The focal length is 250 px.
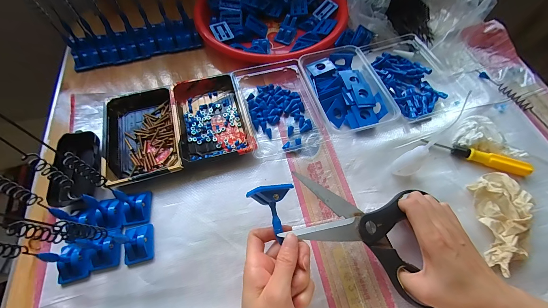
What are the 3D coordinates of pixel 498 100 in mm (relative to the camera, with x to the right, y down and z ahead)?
(384, -92, 421)

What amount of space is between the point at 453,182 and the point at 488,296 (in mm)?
156

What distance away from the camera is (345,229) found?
0.272m

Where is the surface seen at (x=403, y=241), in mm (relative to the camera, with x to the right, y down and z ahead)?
(167, 113, 317)

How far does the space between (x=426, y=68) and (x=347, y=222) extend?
32.8 cm

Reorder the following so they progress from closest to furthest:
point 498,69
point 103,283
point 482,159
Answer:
1. point 103,283
2. point 482,159
3. point 498,69

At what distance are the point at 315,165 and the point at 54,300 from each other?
36.2 centimetres

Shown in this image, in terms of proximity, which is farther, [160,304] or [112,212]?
[112,212]

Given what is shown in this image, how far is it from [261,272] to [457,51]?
0.519 metres

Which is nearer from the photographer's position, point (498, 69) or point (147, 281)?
point (147, 281)

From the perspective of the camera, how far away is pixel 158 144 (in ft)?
1.257

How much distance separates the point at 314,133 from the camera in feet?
1.288

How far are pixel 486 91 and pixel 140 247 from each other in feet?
1.969

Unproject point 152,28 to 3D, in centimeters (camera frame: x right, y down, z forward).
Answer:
(-24.4, -25.3, 49.6)

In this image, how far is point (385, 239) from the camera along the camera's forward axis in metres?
0.284

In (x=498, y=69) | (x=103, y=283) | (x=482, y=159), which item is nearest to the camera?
(x=103, y=283)

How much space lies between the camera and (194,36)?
49.1cm

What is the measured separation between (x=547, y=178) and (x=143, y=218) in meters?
0.570

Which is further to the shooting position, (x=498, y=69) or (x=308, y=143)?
(x=498, y=69)

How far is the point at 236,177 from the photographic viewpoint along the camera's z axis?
0.359m

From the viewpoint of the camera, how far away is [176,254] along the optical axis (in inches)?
12.26

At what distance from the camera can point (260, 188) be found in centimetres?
25.7

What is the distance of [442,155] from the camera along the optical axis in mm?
369
